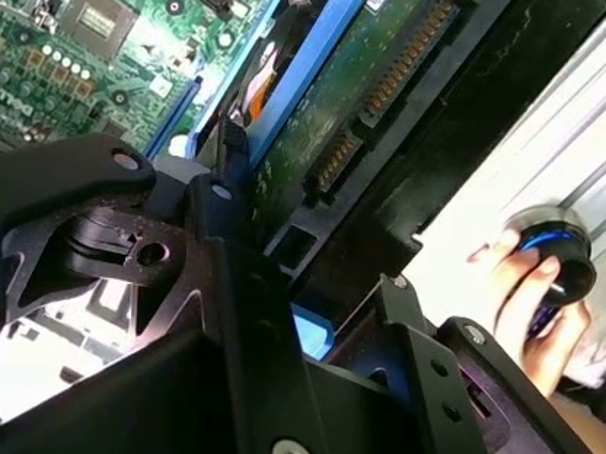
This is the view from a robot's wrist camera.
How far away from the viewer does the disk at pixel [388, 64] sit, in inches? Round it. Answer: 5 in
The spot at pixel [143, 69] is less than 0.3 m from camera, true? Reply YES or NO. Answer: NO
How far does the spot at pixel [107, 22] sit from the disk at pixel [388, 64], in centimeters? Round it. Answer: 31 cm
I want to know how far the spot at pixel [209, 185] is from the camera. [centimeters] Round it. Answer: 12 cm
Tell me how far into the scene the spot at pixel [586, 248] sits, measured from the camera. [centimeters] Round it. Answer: 45 cm
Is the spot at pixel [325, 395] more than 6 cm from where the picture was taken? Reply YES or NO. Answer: YES
